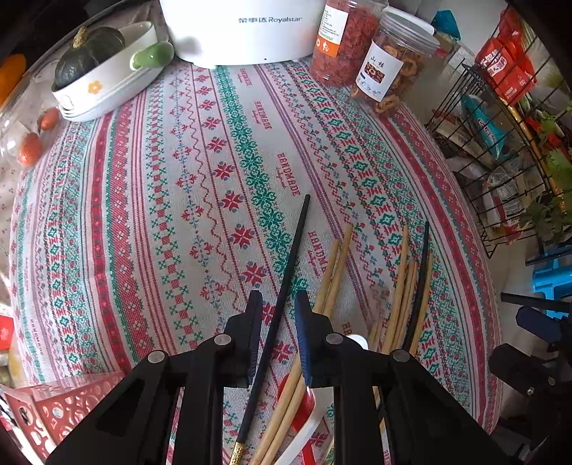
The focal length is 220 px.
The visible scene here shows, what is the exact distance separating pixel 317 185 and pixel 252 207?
0.182 feet

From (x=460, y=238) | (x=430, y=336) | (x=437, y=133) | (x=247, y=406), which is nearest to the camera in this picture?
(x=247, y=406)

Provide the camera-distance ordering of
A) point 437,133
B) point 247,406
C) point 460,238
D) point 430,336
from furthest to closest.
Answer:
point 437,133, point 460,238, point 430,336, point 247,406

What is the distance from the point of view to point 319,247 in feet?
0.519

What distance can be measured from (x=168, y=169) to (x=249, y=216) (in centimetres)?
8.4

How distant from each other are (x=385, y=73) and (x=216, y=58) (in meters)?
0.184

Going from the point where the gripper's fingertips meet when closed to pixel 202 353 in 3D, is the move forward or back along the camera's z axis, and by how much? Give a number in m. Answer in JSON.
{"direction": "back", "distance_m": 0.064}

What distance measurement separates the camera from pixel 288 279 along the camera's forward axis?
149 millimetres

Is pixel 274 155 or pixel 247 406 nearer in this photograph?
pixel 247 406

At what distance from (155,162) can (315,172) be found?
140 millimetres

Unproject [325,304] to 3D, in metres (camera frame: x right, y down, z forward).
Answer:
(0.032, 0.043, 0.145)

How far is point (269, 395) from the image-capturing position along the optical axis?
0.416ft

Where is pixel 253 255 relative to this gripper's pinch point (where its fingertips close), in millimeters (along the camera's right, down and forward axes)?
(-18, -25, 22)

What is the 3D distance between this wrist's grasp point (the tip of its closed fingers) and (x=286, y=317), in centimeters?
2.2

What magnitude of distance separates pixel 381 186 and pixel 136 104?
0.282 metres

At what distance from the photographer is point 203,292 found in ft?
0.469

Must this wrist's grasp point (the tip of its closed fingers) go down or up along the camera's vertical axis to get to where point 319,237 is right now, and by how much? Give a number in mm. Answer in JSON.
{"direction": "up", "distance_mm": 38}

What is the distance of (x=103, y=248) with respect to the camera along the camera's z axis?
0.460ft

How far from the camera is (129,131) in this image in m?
0.170

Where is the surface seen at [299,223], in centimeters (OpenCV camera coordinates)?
(1.5, -1.3, 16.0)

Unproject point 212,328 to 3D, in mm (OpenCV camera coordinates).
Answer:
(-46, 59, 137)

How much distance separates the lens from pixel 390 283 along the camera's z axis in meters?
0.155

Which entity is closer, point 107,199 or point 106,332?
point 106,332

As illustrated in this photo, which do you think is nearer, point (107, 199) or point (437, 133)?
point (107, 199)

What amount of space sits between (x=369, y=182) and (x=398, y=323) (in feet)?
0.397

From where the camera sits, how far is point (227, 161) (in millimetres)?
170

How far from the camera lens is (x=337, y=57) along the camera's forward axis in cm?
16.7
